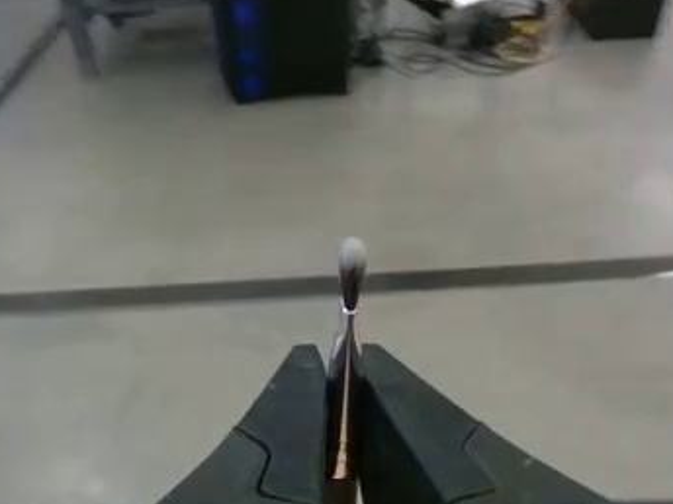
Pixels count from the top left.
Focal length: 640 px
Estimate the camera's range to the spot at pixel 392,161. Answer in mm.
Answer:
2066mm
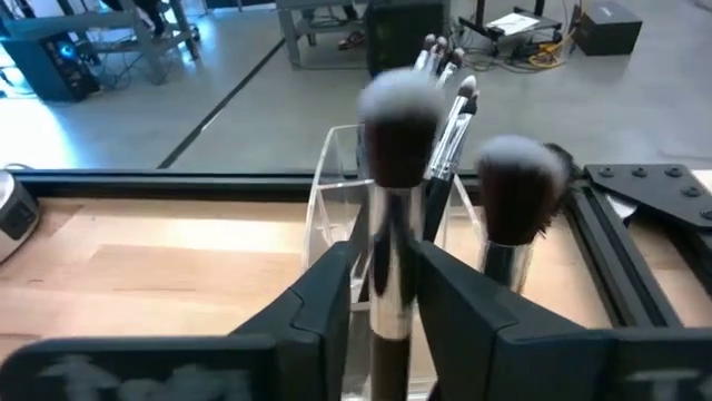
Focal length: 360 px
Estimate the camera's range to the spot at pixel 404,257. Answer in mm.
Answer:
90mm
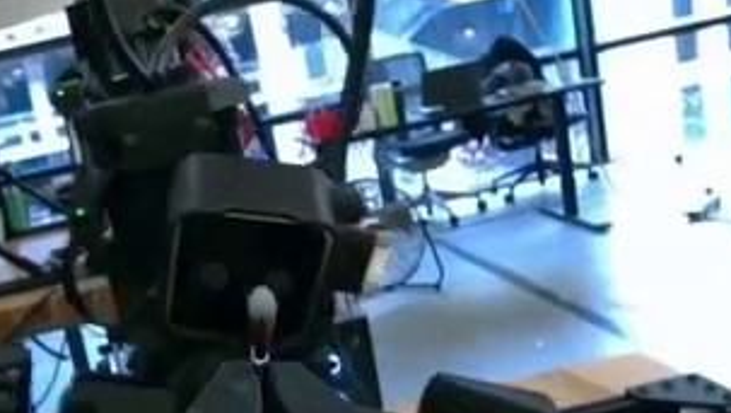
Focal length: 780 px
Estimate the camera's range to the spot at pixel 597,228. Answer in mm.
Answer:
4290mm
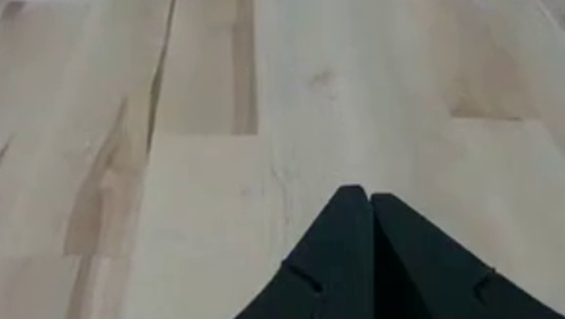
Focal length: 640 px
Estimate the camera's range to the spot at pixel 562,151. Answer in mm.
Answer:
267mm
